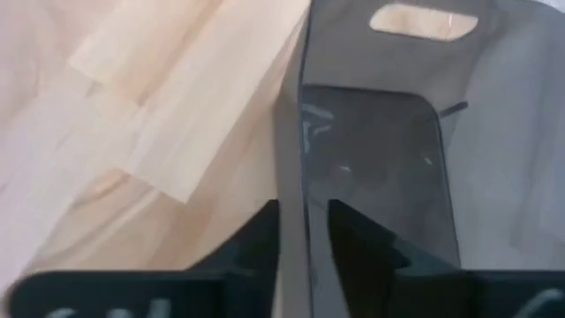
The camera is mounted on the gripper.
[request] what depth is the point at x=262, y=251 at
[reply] 6.7 centimetres
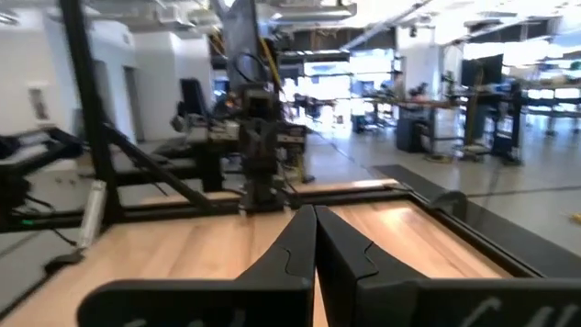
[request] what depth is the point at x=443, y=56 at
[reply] 554.3 centimetres
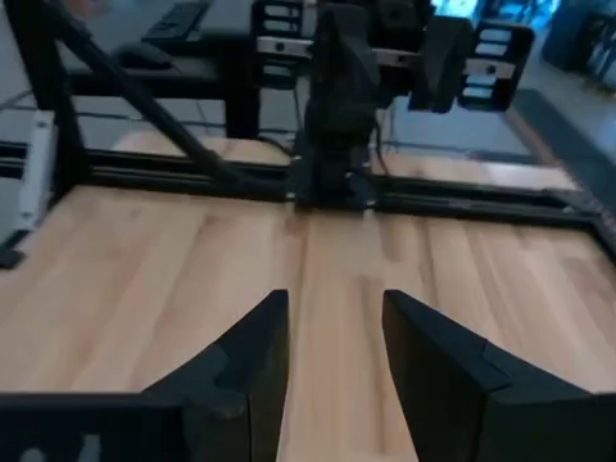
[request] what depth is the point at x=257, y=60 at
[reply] 29.7 centimetres
